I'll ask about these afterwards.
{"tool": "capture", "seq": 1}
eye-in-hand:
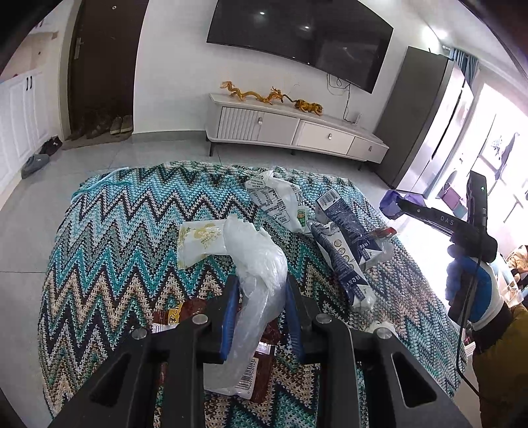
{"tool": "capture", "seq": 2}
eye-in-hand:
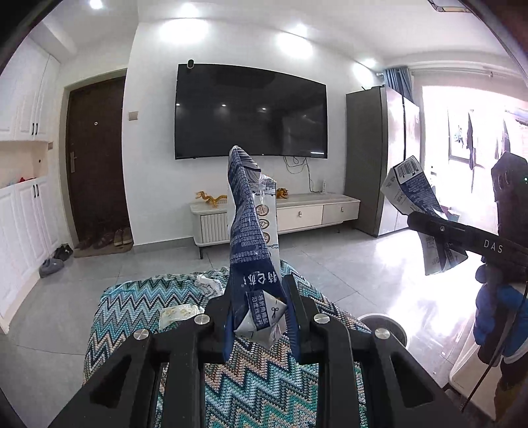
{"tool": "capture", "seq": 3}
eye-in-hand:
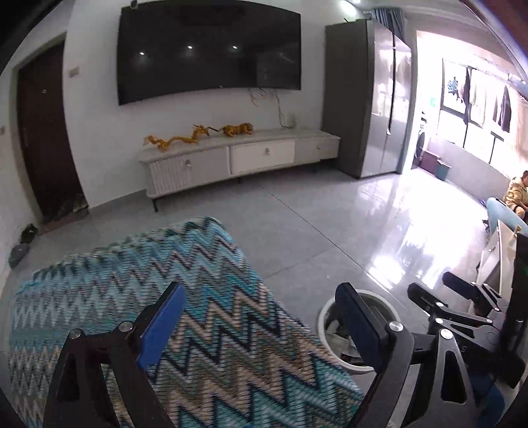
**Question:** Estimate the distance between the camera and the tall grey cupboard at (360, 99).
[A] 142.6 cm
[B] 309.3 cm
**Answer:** A

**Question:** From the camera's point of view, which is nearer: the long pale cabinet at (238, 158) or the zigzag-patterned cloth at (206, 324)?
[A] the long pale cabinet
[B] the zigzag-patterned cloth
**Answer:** B

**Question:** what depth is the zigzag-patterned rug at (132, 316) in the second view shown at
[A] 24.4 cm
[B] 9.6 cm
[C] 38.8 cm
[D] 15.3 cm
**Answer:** C

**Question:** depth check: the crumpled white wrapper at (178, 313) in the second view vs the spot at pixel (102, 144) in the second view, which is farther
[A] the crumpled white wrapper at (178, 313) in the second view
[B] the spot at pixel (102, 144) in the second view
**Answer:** B

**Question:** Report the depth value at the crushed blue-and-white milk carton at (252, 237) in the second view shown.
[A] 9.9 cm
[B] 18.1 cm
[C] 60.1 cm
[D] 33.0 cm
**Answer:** A

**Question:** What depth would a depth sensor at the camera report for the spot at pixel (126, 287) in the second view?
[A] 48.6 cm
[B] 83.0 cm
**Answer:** A

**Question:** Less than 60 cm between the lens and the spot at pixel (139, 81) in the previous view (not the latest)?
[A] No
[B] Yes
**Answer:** A

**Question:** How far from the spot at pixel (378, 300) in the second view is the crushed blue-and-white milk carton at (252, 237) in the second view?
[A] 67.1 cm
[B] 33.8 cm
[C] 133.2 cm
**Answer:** C

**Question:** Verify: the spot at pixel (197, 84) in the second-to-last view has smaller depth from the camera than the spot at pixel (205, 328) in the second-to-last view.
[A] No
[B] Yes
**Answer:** A

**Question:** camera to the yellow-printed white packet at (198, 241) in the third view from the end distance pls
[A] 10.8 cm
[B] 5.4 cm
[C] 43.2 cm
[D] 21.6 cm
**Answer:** D

